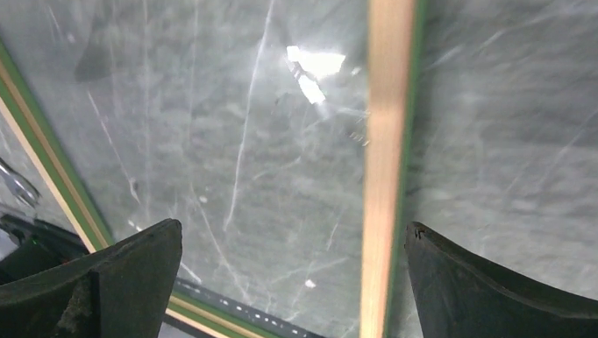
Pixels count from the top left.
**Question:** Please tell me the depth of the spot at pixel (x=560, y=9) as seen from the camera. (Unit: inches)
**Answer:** About 5.1in from the camera.

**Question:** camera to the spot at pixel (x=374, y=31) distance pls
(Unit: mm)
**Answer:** 149mm from the camera.

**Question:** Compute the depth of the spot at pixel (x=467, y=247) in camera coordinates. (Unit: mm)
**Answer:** 206mm or so.

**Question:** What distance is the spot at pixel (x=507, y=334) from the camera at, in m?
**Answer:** About 0.072m from the camera.

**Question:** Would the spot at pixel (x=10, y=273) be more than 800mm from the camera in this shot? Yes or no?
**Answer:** No

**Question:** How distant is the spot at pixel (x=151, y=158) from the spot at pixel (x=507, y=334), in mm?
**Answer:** 279mm or so.

